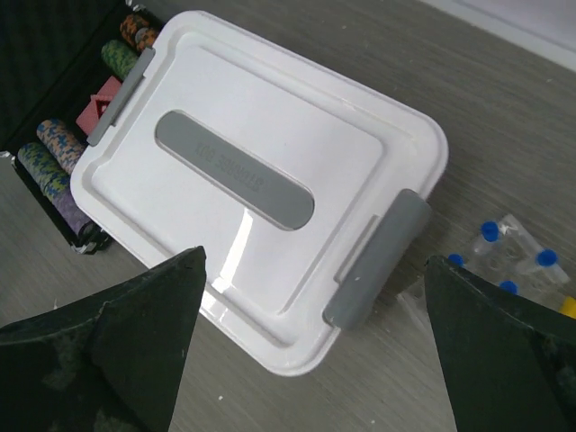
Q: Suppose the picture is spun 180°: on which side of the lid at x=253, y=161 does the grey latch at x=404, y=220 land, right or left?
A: left
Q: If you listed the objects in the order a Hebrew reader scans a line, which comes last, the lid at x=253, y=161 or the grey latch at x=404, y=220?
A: the lid
